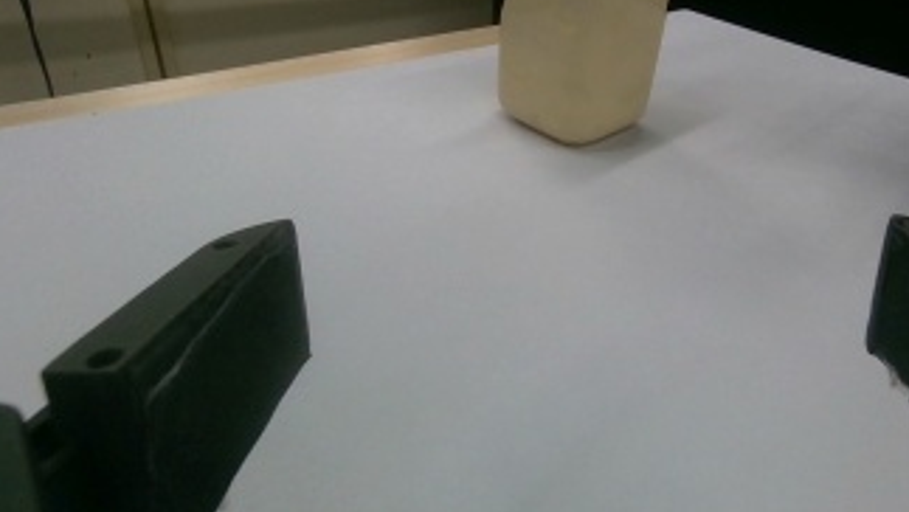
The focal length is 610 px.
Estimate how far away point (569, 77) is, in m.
0.355
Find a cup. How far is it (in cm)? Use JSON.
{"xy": [581, 37], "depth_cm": 34.1}
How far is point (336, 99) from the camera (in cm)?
41.4
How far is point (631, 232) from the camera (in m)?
0.307
